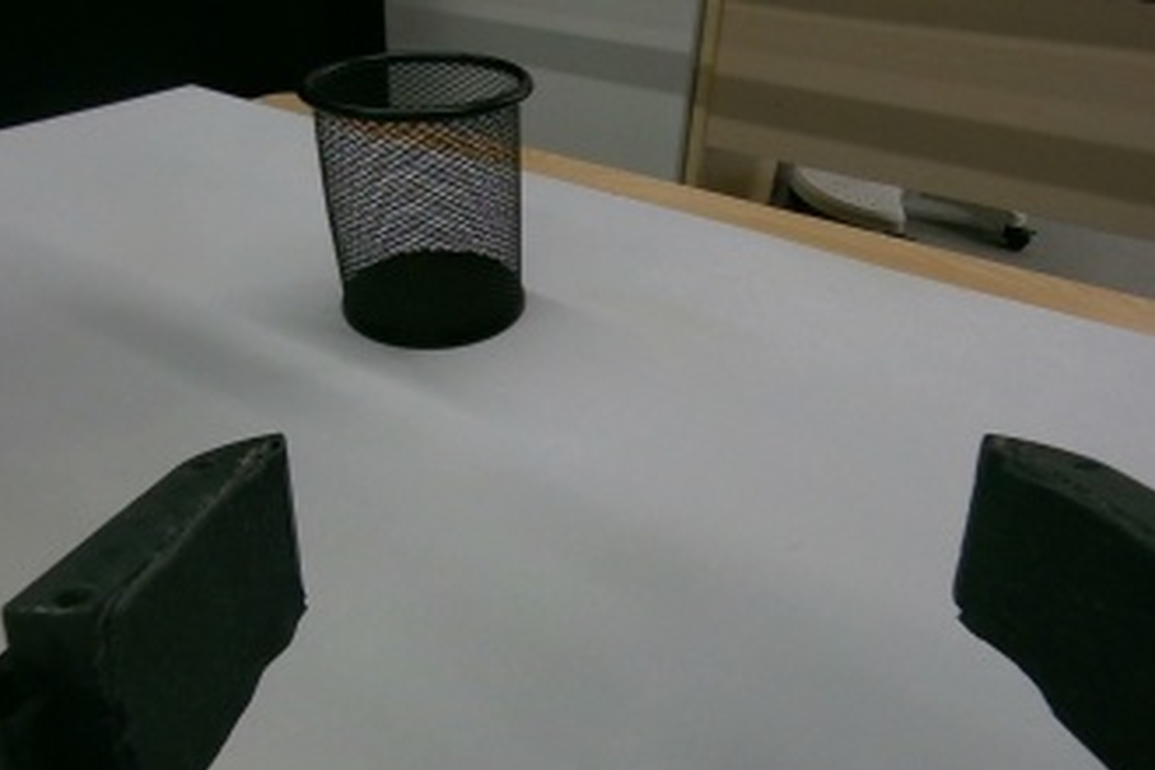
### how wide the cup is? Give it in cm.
Best guess: 7.6 centimetres.

